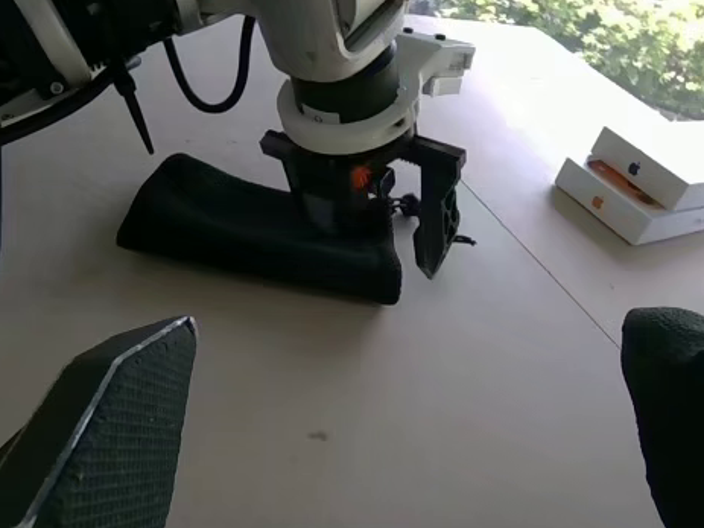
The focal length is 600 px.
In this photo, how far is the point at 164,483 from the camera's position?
0.083 meters

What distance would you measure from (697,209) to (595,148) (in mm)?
97

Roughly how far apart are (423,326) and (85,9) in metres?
0.223

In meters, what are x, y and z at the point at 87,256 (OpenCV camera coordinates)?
(-0.142, -0.004, 0.322)

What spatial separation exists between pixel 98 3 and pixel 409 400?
0.217 m

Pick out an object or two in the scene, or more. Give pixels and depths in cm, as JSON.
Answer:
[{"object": "black drawstring pouch", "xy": [239, 224], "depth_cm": 34.0}]

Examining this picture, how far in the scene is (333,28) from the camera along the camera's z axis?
23.6cm

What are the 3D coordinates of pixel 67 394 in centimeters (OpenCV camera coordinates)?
(-3.3, 1.5, 6.8)

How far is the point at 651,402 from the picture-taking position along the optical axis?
0.287 feet

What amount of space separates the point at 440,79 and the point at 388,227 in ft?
0.294

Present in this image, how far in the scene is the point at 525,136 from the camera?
0.592m

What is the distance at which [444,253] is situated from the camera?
0.361 m

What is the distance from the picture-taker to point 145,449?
76 mm

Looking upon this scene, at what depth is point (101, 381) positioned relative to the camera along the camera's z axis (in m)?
0.069

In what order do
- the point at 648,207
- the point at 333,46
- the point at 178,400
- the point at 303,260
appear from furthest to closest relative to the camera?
the point at 648,207 → the point at 303,260 → the point at 333,46 → the point at 178,400

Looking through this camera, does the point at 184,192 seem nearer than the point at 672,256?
Yes

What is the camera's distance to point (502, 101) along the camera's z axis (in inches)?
25.80

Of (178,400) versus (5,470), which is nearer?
(5,470)
